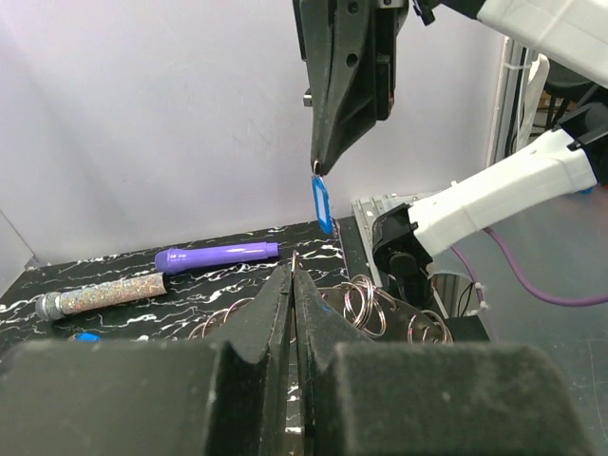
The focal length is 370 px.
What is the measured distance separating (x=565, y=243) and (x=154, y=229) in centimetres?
78.3

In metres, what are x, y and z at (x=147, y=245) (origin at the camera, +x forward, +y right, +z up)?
(0.837, -0.336, -0.033)

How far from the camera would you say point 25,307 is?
0.716m

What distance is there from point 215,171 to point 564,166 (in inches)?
22.10

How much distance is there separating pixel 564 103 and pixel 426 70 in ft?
3.740

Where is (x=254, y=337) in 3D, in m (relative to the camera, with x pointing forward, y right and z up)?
(0.079, -0.009, -0.023)

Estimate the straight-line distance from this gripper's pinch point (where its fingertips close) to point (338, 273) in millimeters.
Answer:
503

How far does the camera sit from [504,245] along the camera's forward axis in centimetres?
61.4

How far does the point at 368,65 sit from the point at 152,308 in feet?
1.808

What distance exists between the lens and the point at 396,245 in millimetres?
479

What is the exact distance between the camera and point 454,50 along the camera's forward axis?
629 mm

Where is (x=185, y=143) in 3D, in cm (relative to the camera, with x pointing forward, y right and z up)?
(69.2, -20.7, 16.2)

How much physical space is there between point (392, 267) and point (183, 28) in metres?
0.481

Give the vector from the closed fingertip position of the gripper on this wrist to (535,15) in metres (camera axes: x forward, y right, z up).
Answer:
(0.161, 0.203, 0.200)

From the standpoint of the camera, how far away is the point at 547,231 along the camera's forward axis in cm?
63.8

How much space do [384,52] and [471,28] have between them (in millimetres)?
442

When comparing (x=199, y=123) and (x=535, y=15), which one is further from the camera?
(x=199, y=123)

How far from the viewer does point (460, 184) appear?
46.4 centimetres

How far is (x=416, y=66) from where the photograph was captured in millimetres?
644

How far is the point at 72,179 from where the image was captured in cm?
73.6

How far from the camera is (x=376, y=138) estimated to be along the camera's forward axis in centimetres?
72.3

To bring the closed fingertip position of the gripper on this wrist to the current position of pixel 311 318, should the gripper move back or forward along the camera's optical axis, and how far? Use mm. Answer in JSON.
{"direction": "back", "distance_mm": 58}

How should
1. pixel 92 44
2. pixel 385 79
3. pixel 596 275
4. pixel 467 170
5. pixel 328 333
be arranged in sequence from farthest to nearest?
pixel 467 170
pixel 92 44
pixel 596 275
pixel 385 79
pixel 328 333

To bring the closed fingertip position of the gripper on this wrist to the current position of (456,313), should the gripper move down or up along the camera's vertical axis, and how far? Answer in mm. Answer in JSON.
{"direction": "down", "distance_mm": 101}

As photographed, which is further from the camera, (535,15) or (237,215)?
(237,215)

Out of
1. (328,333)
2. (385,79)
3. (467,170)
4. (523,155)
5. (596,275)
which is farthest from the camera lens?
(467,170)
